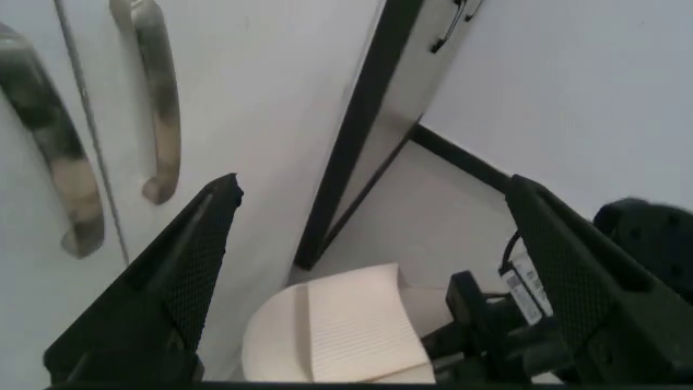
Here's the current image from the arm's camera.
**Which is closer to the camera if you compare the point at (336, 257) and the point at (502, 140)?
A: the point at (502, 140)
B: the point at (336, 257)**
B

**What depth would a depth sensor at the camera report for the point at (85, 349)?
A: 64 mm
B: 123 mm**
A

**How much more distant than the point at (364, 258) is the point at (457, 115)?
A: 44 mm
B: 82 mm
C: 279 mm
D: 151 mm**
D

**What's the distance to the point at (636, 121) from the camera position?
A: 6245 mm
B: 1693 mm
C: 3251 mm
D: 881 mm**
D

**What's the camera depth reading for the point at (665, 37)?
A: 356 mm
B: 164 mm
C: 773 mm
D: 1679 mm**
C

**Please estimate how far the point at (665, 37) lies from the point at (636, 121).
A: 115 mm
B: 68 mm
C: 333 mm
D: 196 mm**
D

